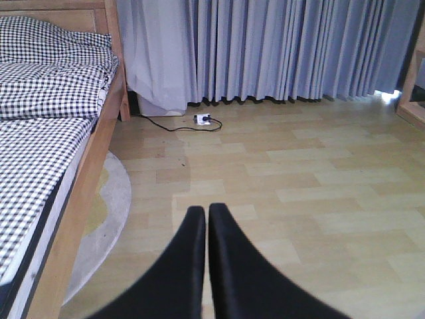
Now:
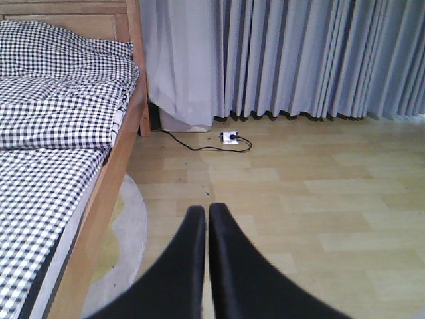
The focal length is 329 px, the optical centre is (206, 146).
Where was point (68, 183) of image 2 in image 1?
[64, 141]
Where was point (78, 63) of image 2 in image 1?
[62, 52]
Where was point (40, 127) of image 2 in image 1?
[37, 100]
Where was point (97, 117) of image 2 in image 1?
[84, 92]
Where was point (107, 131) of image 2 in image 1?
[94, 102]
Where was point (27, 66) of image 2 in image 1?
[16, 55]
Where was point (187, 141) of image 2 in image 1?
[164, 124]
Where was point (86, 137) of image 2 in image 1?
[77, 107]
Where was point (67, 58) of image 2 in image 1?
[52, 48]
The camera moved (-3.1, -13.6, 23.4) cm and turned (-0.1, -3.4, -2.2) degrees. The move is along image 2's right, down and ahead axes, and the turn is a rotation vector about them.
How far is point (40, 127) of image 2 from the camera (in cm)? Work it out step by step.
Same point in image 1: (37, 100)
Lens distortion: small
Without the rotation = (37, 100) rotated by (0.1, 3.4, 2.2) degrees = (63, 95)
Parallax in y = 95 - 127 = -32 px
Pixels from centre = 95 - 146 = -51 px
Depth = (focal length × move down - pixels from centre × move ahead) / parallax = (329 × (-13.6) - (-51) × 23.4) / (-32) = (-4474.4 - (-1193.4)) / (-32) = -3281 / (-32) = 102.5 cm
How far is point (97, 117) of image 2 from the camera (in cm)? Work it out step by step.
Same point in image 1: (84, 92)
Lens distortion: small
Without the rotation = (84, 92) rotated by (0.1, 3.4, 2.2) degrees = (108, 88)
Parallax in y = 88 - 117 = -29 px
Pixels from centre = 88 - 146 = -58 px
Depth = (focal length × move down - pixels from centre × move ahead) / parallax = (329 × (-13.6) - (-58) × 23.4) / (-29) = (-4474.4 - (-1357.2)) / (-29) = -3117.2 / (-29) = 107.5 cm
